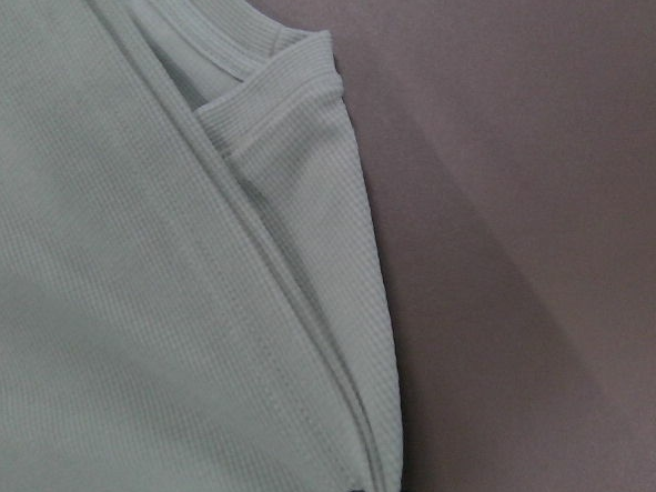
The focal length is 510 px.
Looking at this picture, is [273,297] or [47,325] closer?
[273,297]

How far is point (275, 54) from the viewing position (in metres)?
0.193

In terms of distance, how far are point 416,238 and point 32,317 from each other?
6.04 inches

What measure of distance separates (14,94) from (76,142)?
3.6cm

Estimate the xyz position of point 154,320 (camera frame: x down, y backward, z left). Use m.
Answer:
(0.027, -0.188, 0.063)

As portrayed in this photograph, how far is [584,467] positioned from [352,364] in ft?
0.313

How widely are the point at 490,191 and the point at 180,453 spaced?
0.147m

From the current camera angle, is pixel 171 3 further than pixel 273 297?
Yes

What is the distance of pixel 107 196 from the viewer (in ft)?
0.647

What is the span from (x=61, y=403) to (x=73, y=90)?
4.80 inches

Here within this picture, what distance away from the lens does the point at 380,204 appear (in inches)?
7.57

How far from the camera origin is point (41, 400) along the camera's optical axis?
0.203 metres

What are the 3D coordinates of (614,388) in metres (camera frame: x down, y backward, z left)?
(0.051, -0.182, -0.103)

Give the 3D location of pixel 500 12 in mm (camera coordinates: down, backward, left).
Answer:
(-85, -186, -63)

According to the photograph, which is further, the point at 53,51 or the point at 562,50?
the point at 53,51

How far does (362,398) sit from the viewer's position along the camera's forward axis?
164 millimetres

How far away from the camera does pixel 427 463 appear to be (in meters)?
0.191

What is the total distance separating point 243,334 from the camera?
6.99 inches

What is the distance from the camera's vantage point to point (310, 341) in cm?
17.2

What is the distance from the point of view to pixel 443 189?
0.620 ft

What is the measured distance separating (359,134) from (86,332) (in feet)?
0.421
